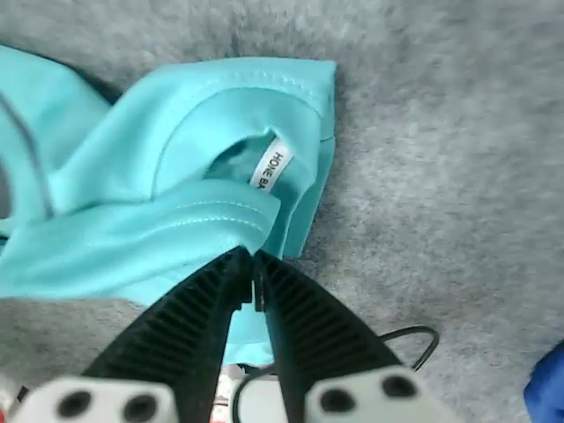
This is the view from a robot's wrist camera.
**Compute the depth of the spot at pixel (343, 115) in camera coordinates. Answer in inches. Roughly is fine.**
6 inches

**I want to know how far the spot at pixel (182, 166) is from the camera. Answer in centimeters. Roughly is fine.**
15 centimeters

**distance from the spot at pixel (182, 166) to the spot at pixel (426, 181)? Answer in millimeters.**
103 millimeters

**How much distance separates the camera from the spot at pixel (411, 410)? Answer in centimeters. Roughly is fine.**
7 centimeters

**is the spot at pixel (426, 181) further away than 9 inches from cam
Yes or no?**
no

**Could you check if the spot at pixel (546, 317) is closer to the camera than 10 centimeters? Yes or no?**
no

